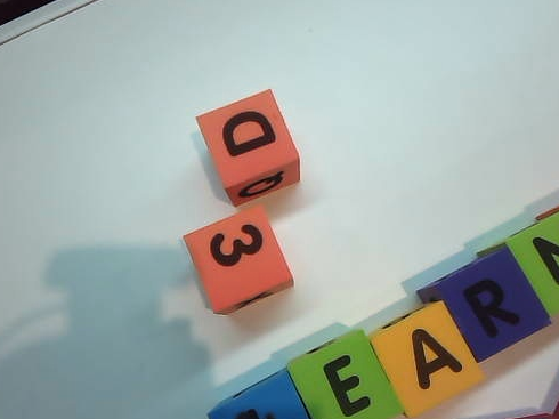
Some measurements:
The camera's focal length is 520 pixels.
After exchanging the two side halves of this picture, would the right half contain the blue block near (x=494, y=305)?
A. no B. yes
A
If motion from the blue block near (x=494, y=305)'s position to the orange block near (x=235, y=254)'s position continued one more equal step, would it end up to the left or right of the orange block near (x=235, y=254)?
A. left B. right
A
